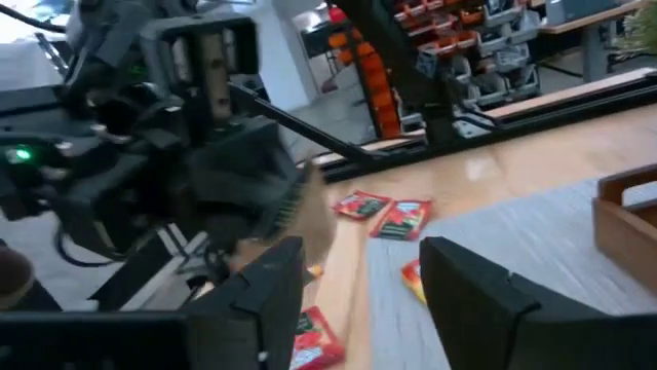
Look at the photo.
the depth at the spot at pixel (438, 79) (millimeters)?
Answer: Around 530 millimeters
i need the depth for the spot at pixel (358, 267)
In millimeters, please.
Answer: Around 379 millimeters
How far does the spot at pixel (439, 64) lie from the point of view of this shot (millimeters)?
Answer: Around 532 millimeters
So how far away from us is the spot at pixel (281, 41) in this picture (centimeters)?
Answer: Around 421.2 centimeters
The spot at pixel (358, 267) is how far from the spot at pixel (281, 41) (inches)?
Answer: Around 170.8 inches
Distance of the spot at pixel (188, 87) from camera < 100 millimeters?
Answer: No
